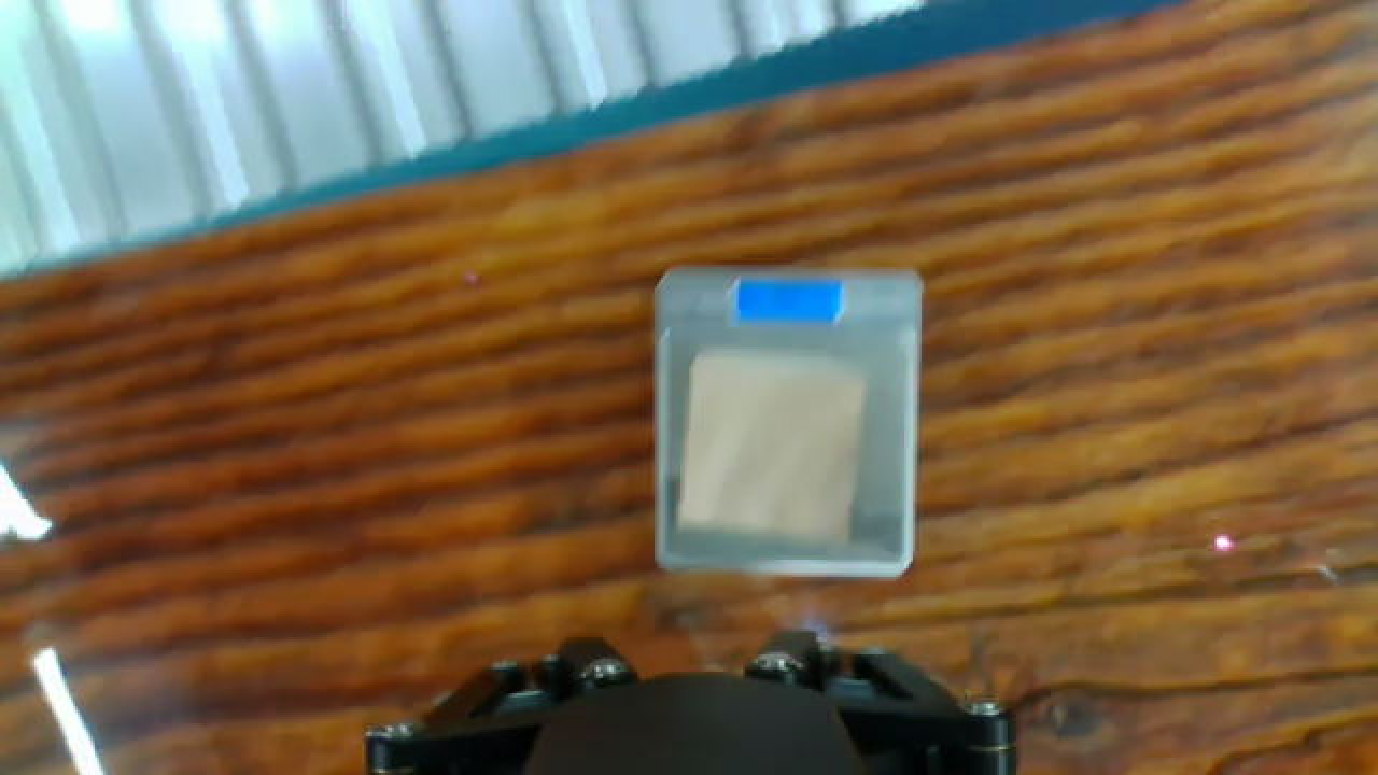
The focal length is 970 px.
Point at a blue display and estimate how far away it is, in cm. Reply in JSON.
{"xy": [771, 300], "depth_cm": 40.1}
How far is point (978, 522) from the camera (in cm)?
41.1
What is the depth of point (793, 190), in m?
0.397
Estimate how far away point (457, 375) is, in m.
0.417
